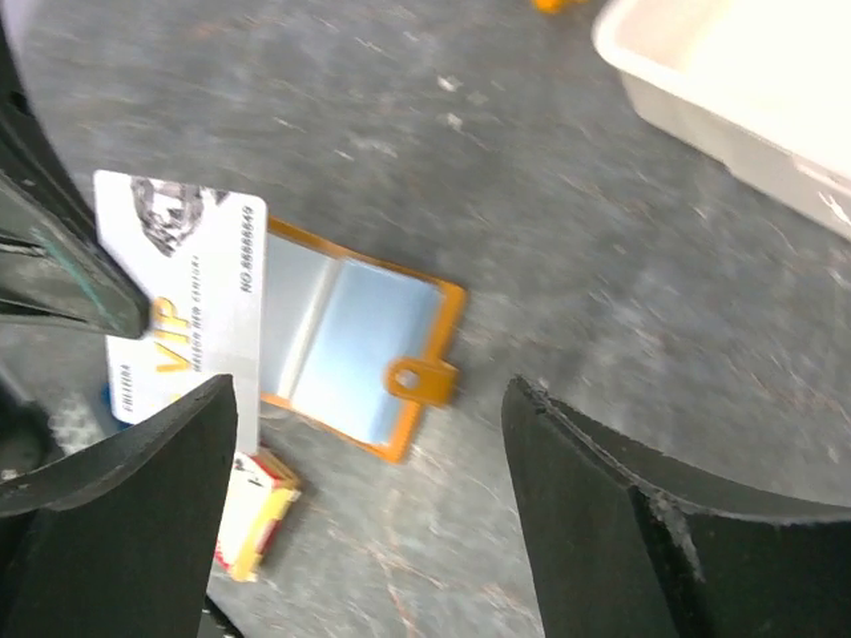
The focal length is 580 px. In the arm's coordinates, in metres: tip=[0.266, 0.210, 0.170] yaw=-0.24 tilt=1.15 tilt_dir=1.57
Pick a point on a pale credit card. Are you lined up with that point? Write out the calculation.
Pale credit card: pixel (184, 233)
Going straight down, the gripper lands at: (521, 412)
Error right in the picture ≈ -0.050 m
Error up in the picture ≈ 0.043 m
Picture right, in the arm's axes = (cos(yaw), sin(yaw)) = (cos(-0.24), sin(-0.24)) = (0.971, -0.238)
Picture up, in the arm's axes = (-sin(yaw), cos(yaw)) = (0.238, 0.971)
Move = error right · picture right + error up · picture up = -0.050 · (0.971, -0.238) + 0.043 · (0.238, 0.971) = (-0.038, 0.054) m
New position = tip + move = (0.266, 0.210) + (-0.038, 0.054) = (0.228, 0.264) m
Length of the move = √((-0.038)² + 0.054²) = 0.066 m
Lined up (within 0.02 m)? 0.066 ≥ 0.02, so no
